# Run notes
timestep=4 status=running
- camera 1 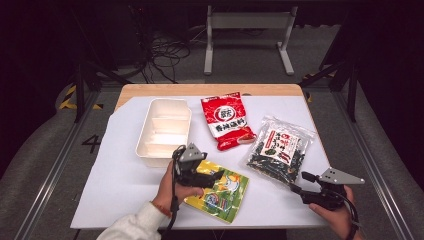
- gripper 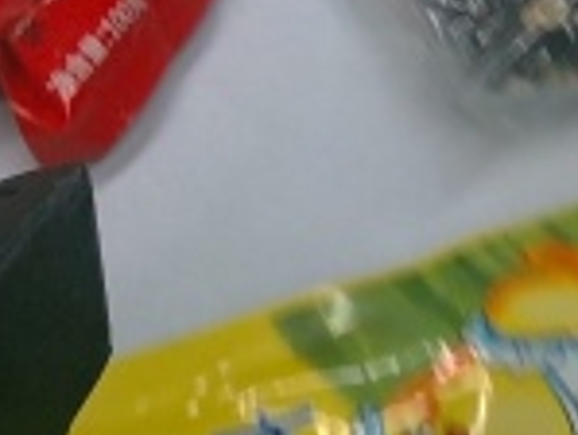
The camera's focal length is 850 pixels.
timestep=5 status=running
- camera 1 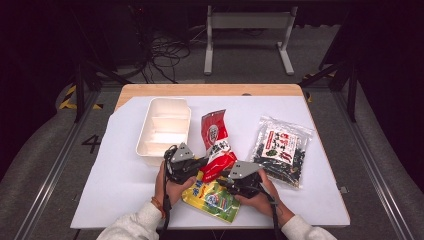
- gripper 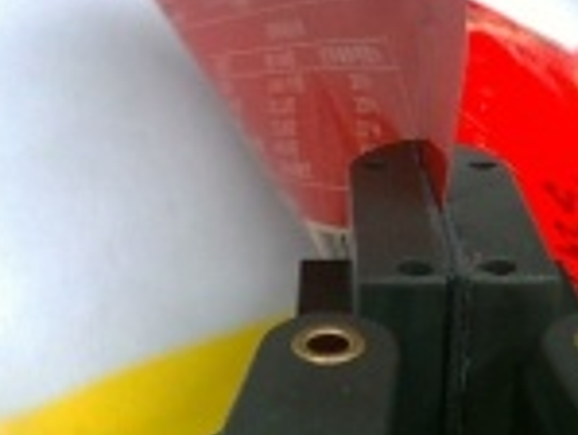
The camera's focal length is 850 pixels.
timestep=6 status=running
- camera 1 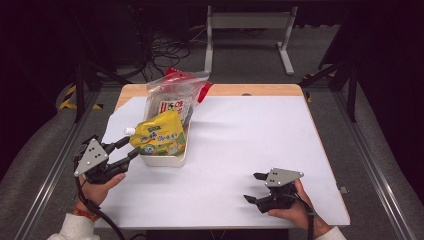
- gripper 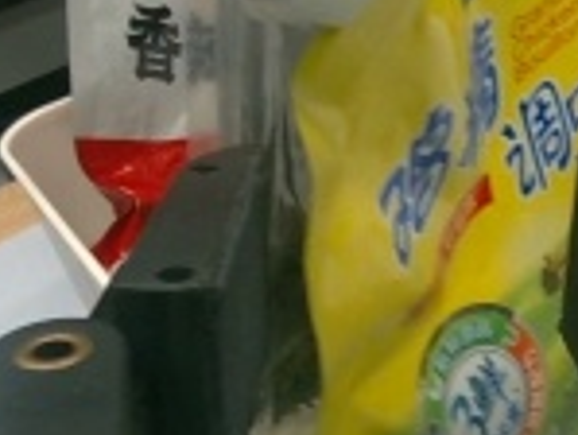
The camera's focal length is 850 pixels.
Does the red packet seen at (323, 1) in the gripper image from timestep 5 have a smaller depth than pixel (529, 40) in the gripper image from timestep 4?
Yes
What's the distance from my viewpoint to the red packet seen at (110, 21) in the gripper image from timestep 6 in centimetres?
About 28.4 centimeters
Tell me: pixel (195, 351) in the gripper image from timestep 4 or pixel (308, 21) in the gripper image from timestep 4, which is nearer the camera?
Pixel (195, 351) in the gripper image from timestep 4
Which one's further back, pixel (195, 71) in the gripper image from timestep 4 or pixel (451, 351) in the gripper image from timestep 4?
Pixel (195, 71) in the gripper image from timestep 4
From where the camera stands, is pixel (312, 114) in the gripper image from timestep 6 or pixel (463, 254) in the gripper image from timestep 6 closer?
Pixel (312, 114) in the gripper image from timestep 6
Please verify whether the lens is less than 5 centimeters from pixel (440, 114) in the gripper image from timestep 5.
No
